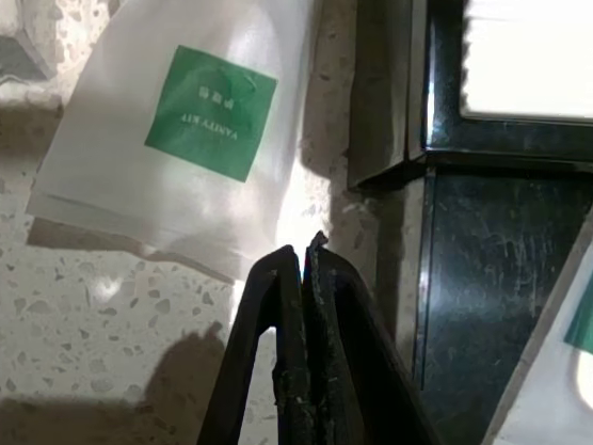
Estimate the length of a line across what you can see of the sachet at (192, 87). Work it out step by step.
Actual size ≈ 5.8 cm
Edges: (89, 57), (300, 120)
Size in pixels = √((300 − 89)² + (120 − 57)²) = 220 px
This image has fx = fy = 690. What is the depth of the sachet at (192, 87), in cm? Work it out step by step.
Depth = focal length × actual size ÷ size in pixels = 690 × 5.8 ÷ 220 = 18.2 cm
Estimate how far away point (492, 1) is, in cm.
13.7
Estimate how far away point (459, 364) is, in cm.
19.1
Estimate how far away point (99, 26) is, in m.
0.194
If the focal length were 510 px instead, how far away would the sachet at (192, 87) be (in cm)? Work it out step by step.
Depth = focal length × actual size ÷ size in pixels = 510 × 5.8 ÷ 220 = 13.4 cm
